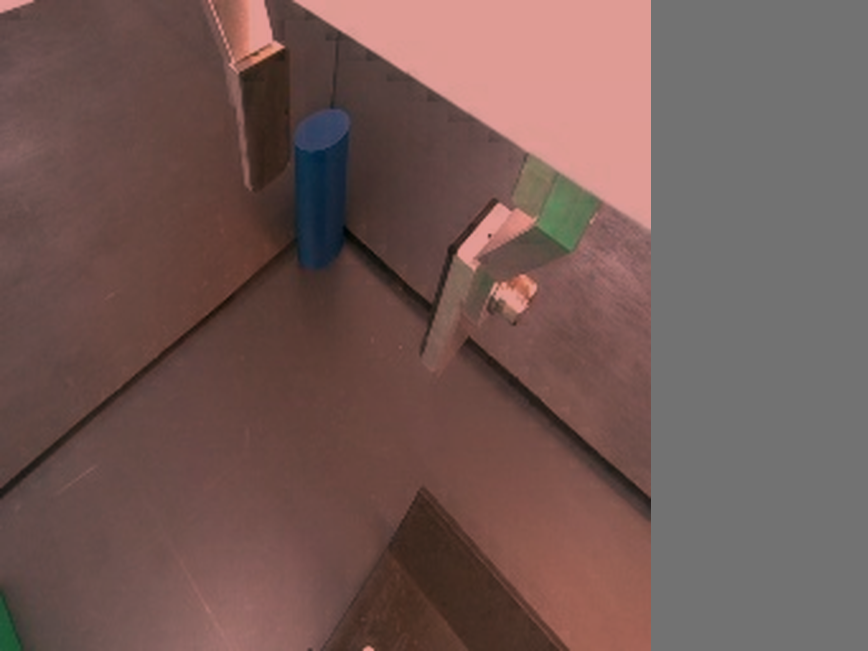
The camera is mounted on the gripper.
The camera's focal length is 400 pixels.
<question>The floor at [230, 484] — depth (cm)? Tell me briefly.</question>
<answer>About 29 centimetres.</answer>
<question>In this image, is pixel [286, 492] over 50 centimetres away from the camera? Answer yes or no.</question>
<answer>No.</answer>
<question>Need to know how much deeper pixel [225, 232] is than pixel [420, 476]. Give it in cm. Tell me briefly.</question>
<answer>Pixel [225, 232] sits 6 centimetres further back.</answer>
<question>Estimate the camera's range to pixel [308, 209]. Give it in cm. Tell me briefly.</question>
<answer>It's about 34 centimetres away.</answer>
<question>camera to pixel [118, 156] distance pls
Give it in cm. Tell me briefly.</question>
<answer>Maybe 31 centimetres.</answer>
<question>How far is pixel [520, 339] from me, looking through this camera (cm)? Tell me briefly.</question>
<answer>Maybe 32 centimetres.</answer>
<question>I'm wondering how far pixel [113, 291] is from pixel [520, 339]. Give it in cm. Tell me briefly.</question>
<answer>I'd say 32 centimetres.</answer>
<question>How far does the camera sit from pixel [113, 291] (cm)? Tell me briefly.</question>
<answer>I'd say 31 centimetres.</answer>
